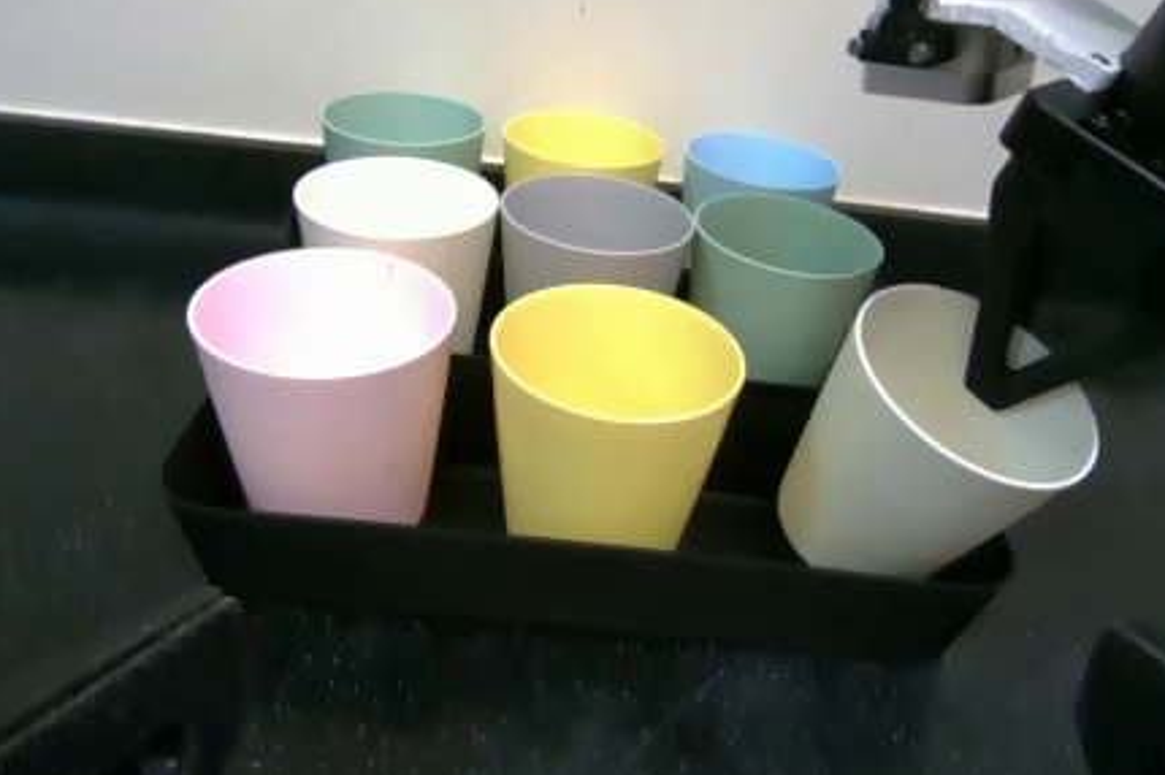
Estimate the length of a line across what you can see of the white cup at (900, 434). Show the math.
Actual size ≈ 7.0 cm
Endpoints: (821, 397), (1041, 502)
Size in pixels = √((1041 − 821)² + (502 − 397)²) = 244 px
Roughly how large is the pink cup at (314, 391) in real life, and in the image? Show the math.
Actual size ≈ 8.6 cm
Endpoints: (303, 514), (327, 250)
Size in pixels = √((327 − 303)² + (514 − 250)²) = 265 px
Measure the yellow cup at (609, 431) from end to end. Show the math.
Actual size ≈ 8.5 cm
Endpoints: (598, 540), (624, 289)
Size in pixels = √((624 − 598)² + (540 − 289)²) = 252 px
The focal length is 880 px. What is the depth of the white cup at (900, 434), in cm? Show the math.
Distance from the camera = focal length × actual size ÷ size in pixels = 880 × 7.0 ÷ 244 = 25.2 cm
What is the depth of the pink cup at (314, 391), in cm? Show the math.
Distance from the camera = focal length × actual size ÷ size in pixels = 880 × 8.6 ÷ 265 = 28.6 cm
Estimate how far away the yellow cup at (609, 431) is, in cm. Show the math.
Distance from the camera = focal length × actual size ÷ size in pixels = 880 × 8.5 ÷ 252 = 29.7 cm
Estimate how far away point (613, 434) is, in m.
0.243
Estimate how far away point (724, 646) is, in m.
0.289
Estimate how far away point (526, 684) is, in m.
0.266
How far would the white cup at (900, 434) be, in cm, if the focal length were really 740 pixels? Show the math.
Distance from the camera = focal length × actual size ÷ size in pixels = 740 × 7.0 ÷ 244 = 21.2 cm
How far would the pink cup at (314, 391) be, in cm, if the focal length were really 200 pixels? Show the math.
Distance from the camera = focal length × actual size ÷ size in pixels = 200 × 8.6 ÷ 265 = 6.5 cm
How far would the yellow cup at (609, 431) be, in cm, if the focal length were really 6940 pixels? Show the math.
Distance from the camera = focal length × actual size ÷ size in pixels = 6940 × 8.5 ÷ 252 = 234.1 cm
